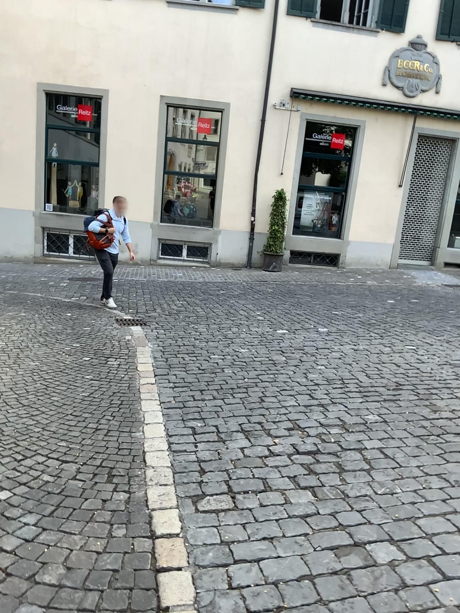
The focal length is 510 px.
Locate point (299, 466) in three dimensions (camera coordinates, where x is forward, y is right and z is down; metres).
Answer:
(2.93, 0.39, 0.93)

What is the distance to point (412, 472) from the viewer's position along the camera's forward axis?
2.89m

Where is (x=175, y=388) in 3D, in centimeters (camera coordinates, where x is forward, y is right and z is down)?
(422, -46, 69)

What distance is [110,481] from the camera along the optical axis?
105 inches

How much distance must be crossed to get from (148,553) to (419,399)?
272cm

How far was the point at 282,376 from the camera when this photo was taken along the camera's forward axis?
15.1 feet

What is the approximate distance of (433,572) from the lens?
80.0 inches

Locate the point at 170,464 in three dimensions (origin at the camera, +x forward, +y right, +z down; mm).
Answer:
(2893, -345, 907)

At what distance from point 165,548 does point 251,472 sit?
0.82 m

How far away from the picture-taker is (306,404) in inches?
155

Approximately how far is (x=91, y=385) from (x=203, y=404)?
0.99 metres

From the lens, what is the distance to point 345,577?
1.99 m

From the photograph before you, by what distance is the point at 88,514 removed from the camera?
2342 mm

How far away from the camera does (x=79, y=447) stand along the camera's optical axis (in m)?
3.03

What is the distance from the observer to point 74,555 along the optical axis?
2.05 metres

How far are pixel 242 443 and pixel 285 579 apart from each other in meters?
1.28

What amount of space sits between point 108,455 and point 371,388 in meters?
2.36
